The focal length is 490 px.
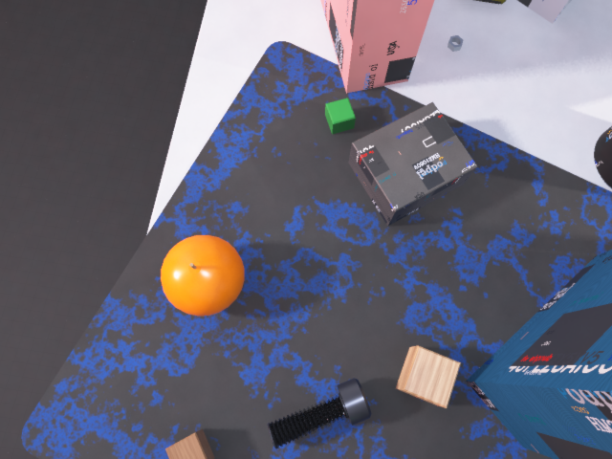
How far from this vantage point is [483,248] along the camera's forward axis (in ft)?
1.36

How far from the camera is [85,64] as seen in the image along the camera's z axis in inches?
56.39

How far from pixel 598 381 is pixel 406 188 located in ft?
0.69

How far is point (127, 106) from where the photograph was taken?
1394 mm

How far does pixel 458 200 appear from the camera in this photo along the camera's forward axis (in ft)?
1.40

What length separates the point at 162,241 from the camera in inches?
16.53

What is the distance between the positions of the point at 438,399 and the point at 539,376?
9.7 centimetres

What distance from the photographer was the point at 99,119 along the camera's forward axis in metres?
1.38

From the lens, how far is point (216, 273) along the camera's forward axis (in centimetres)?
35.6

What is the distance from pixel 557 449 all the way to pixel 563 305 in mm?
105

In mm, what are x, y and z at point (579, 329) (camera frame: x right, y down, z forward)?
(165, 60, 284)

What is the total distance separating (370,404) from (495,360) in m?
0.10

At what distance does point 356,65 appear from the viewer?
16.39 inches

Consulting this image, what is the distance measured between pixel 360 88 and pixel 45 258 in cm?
110.5

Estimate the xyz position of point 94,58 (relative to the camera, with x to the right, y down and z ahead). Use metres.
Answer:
(-0.603, -0.489, 1.437)

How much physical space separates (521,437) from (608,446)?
0.440 ft

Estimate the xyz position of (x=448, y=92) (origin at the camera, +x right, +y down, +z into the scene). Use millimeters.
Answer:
(136, -132, 458)

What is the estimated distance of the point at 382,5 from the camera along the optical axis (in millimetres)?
351
